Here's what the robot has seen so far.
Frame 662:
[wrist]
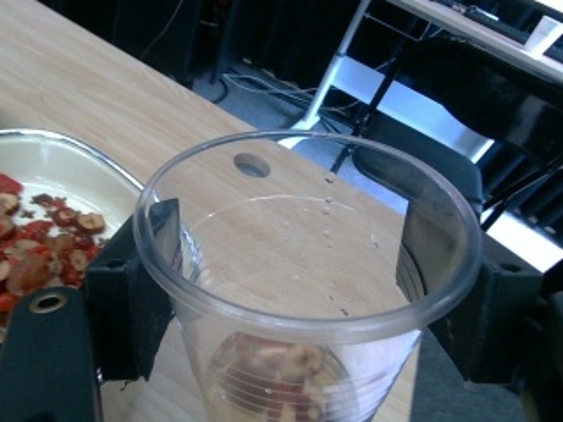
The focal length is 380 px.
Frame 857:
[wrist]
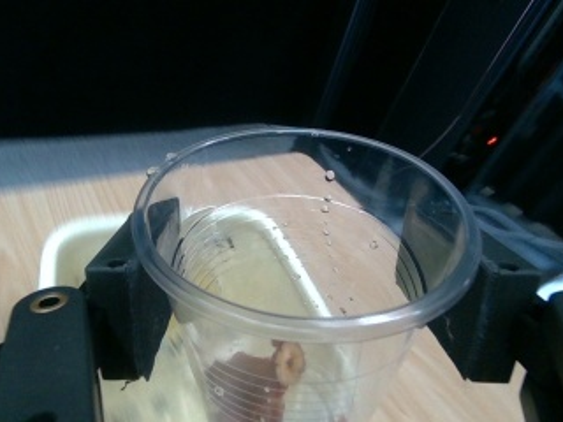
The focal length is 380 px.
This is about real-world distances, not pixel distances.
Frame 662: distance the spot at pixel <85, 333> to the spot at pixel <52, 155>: 0.178 meters
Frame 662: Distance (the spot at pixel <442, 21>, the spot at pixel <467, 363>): 1.480 meters
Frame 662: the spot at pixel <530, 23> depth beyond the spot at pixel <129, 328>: 1.471 meters
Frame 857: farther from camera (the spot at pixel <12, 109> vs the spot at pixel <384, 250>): The spot at pixel <12, 109>
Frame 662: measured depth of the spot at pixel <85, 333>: 0.058 meters
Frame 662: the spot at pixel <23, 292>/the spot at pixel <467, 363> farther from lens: The spot at pixel <23, 292>
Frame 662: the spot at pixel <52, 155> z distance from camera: 0.200 meters
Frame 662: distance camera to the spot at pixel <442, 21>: 1.308 meters
